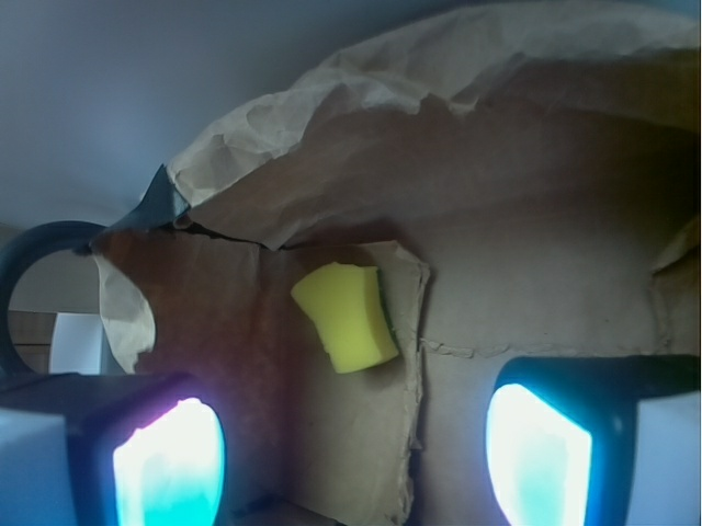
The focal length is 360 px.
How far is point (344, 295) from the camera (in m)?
0.198
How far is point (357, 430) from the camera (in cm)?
20.9
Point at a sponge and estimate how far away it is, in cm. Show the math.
Pixel: (337, 295)
Opposite edges: (330, 265), (356, 371)
Size in pixels = √((356 - 330)² + (371 - 265)²) = 109 px
Physical size ≈ 5.9 cm
Distance = focal length × physical size / size in pixels = 360 × 5.9 / 109 = 19.5 cm
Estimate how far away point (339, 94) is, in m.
0.096
